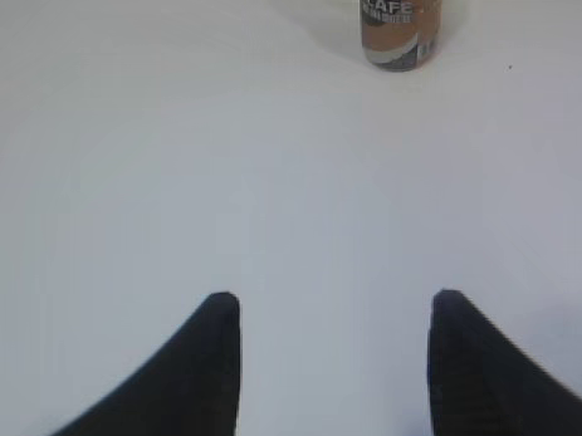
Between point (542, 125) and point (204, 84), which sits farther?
point (204, 84)

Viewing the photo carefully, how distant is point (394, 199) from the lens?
1.288 feet

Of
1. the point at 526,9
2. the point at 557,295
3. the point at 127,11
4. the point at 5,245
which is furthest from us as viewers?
the point at 127,11

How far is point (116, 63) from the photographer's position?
493 mm

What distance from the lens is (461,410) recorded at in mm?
97

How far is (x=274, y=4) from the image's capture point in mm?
513

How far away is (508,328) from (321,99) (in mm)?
206

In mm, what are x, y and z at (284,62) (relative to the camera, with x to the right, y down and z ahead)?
(-5, -121, 473)

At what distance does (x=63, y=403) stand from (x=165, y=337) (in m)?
0.061

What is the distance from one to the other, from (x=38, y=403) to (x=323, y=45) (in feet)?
1.022

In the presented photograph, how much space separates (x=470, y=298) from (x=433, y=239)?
0.140 ft

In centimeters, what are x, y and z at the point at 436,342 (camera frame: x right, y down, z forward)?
(2.6, 2.2, 11.2)

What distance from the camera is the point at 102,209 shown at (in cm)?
41.6

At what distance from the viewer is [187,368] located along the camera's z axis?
9.2 centimetres

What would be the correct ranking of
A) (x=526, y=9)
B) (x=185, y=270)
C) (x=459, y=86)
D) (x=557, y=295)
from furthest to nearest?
(x=526, y=9)
(x=459, y=86)
(x=185, y=270)
(x=557, y=295)

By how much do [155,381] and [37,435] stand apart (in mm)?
292

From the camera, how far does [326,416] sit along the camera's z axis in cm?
32.6

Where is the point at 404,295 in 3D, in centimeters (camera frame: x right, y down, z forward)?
(6.5, 4.5, 35.6)

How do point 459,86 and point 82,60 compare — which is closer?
point 459,86

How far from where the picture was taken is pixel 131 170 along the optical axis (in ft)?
1.416

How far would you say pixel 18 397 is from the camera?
354 mm

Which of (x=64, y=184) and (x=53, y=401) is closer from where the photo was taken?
(x=53, y=401)

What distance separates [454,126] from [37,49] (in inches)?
13.47
